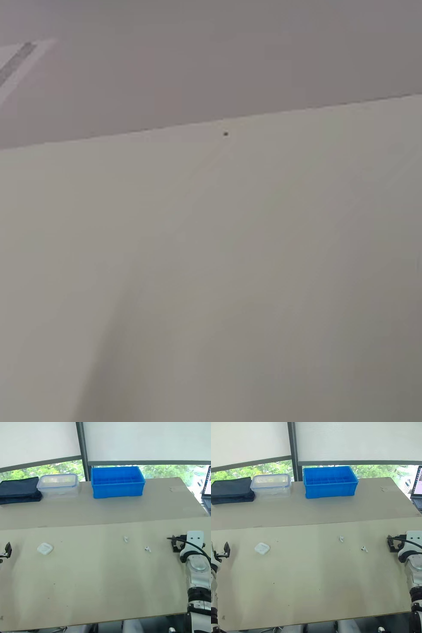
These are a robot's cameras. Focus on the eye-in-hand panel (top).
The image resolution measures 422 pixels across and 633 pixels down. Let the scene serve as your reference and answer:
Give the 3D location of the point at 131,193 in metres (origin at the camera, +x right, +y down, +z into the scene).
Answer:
(-0.023, -0.005, 0.193)

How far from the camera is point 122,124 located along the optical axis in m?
0.225

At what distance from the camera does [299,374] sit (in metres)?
0.130

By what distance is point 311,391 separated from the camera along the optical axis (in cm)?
12.7

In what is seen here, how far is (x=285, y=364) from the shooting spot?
133 millimetres

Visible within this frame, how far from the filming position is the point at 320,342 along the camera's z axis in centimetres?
13.4

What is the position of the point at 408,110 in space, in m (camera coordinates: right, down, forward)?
(0.054, -0.028, 0.191)

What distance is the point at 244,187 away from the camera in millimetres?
182

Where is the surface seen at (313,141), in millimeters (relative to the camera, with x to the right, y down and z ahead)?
(28, -19, 191)

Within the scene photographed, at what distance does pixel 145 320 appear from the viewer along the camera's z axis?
0.500 ft

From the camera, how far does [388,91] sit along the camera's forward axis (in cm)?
20.0

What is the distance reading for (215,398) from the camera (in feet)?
0.434
